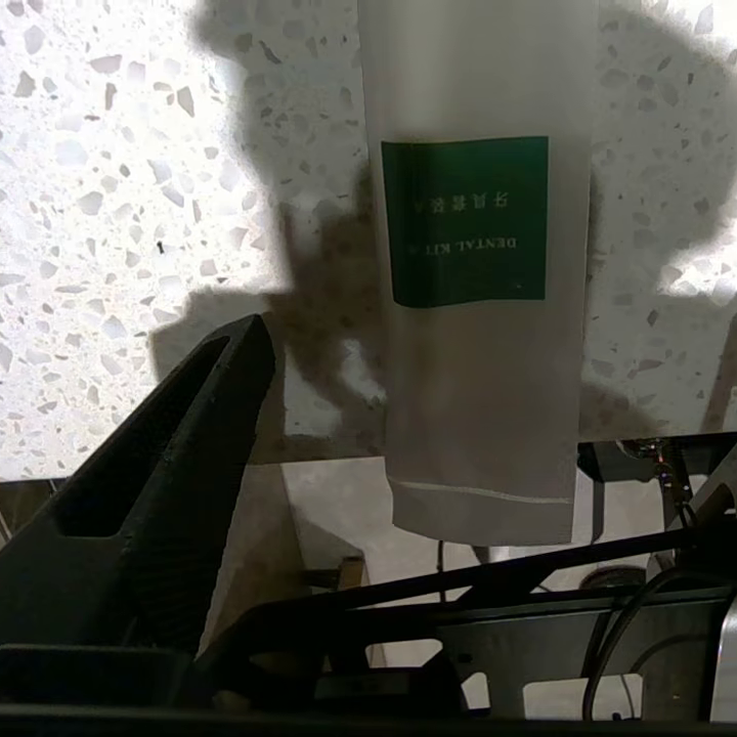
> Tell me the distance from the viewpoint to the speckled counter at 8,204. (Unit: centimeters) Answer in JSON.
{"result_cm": 12.2}
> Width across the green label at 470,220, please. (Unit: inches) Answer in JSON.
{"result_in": 1.1}
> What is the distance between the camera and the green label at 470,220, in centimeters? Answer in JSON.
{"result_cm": 11.3}
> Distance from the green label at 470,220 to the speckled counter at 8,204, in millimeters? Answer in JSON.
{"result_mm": 85}
